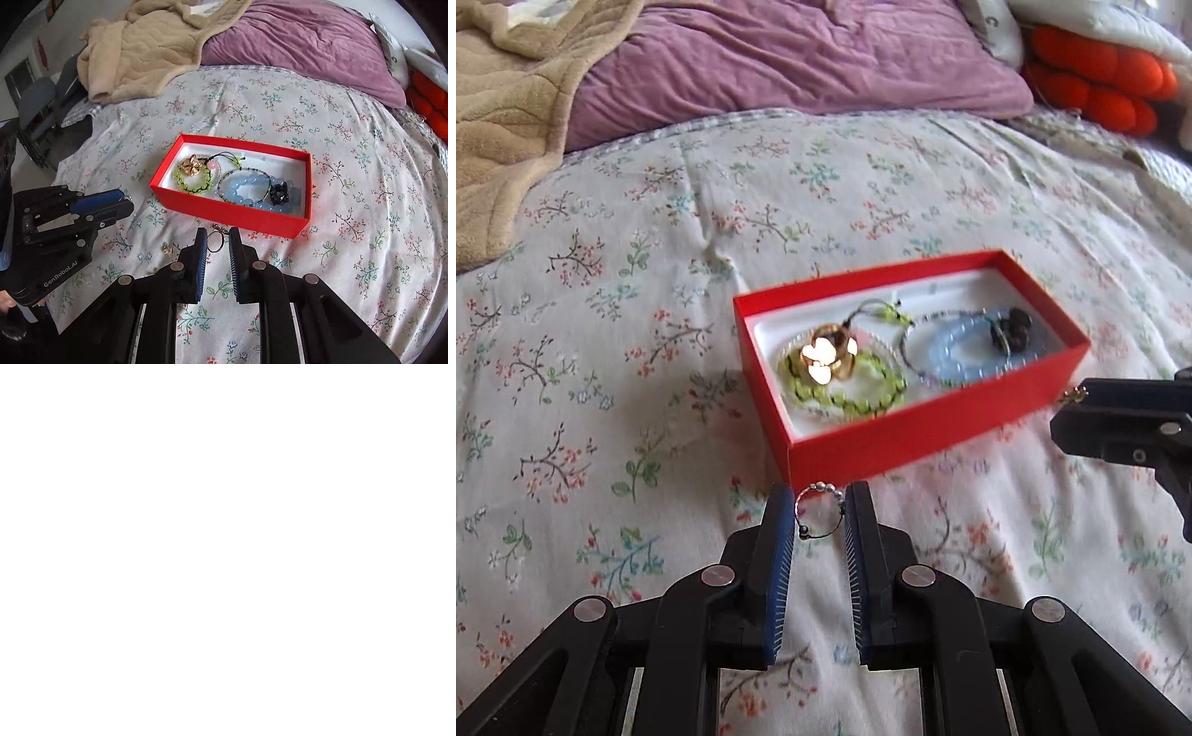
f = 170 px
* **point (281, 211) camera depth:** 173 millimeters
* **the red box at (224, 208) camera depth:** 178 millimeters
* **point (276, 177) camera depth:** 200 millimeters
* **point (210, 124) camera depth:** 328 millimeters
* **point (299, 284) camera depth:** 62 millimeters
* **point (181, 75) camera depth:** 454 millimeters
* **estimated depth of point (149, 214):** 227 millimeters
